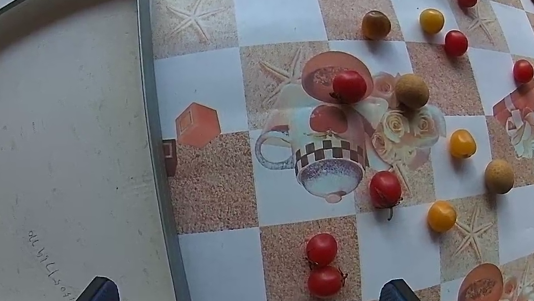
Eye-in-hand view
To slide the brown round fruit at x=500, y=180 toward the red tomato at x=321, y=247, which way should I push it, right or left, from the camera's view? Return JSON.
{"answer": "left"}
After releasing the brown round fruit at x=500, y=180, which way in the camera image should the wrist move to get to the red tomato at x=321, y=247, left or right? Return JSON.
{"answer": "left"}
Someone facing the camera is told to glance toward the white box tray at x=56, y=198. With 12 o'clock straight ahead, should they glance nearer 3 o'clock or 9 o'clock? Return JSON.
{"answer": "3 o'clock"}
